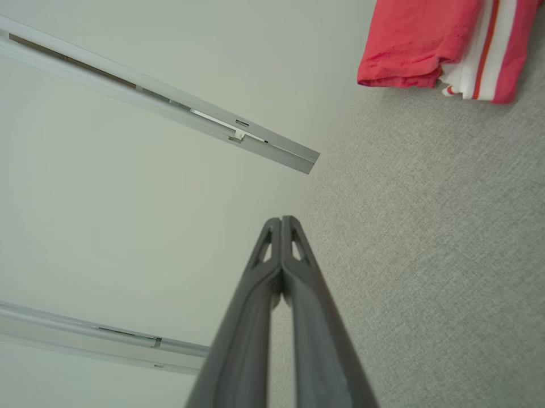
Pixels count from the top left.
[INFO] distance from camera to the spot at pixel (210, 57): 64.6 centimetres.
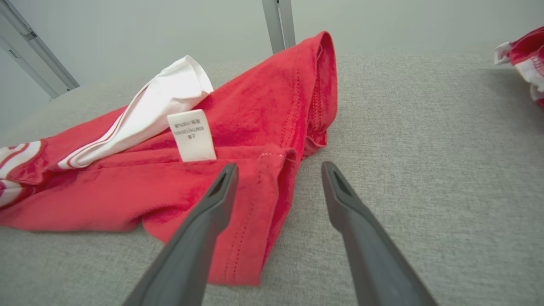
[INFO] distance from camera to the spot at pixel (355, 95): 20.9 centimetres.
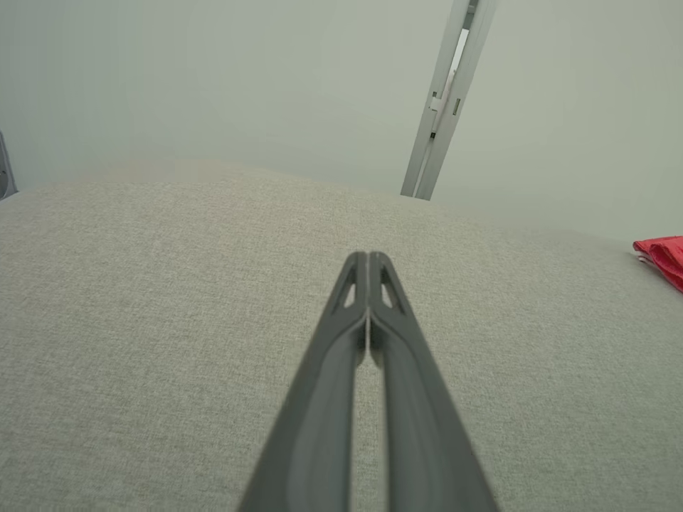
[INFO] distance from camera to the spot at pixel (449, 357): 26.6 centimetres.
